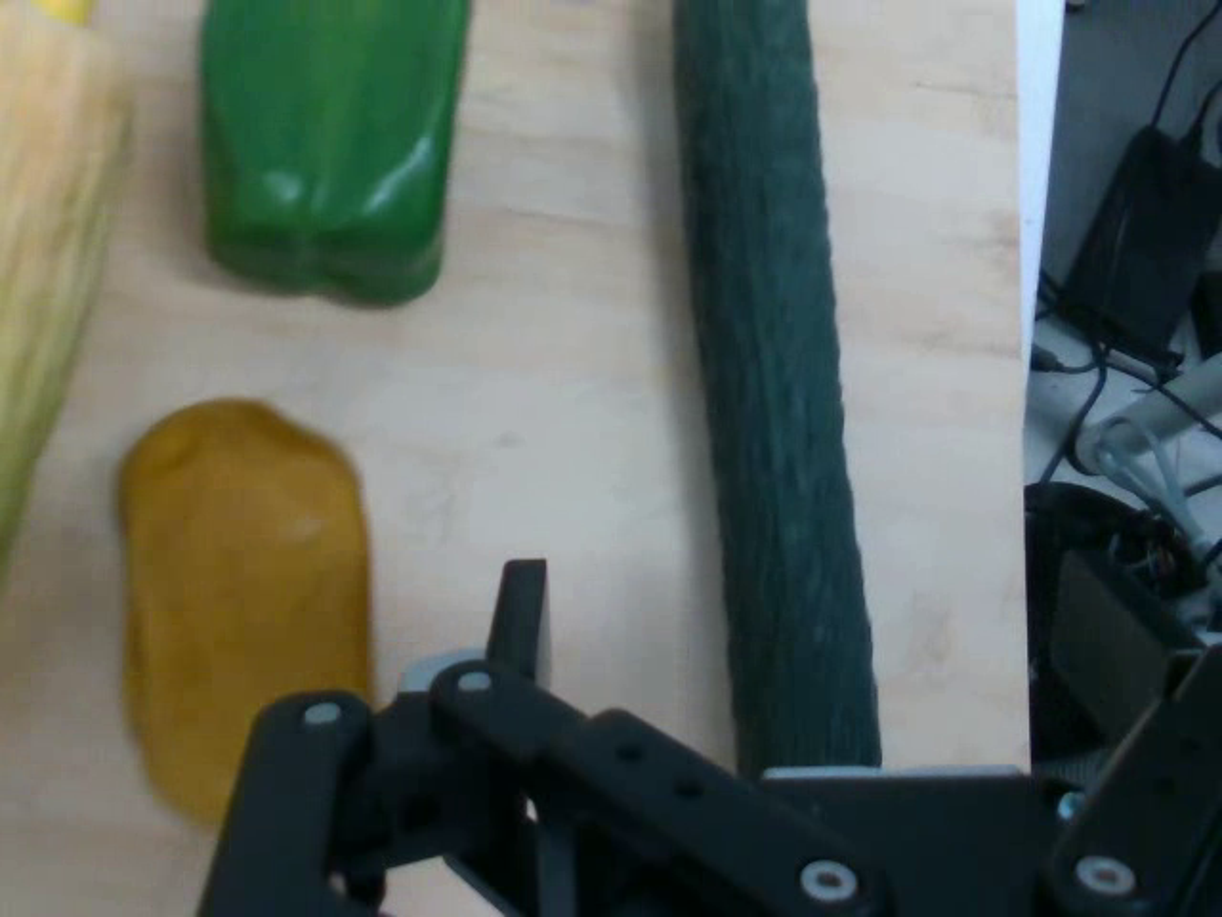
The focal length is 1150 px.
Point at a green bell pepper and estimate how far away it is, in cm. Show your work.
Position in the image: (329, 94)
Opposite edges: (203, 151), (449, 151)
Span in the image = 449 − 203 = 246 px
True span ≈ 5.6 cm
Depth = focal length × true span ÷ span in the image = 1150 × 5.6 ÷ 246 = 26.2 cm
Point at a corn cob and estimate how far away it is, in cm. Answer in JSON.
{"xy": [65, 94], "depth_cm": 27.3}
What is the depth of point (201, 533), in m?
0.242
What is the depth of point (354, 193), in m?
0.267
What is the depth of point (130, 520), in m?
0.245
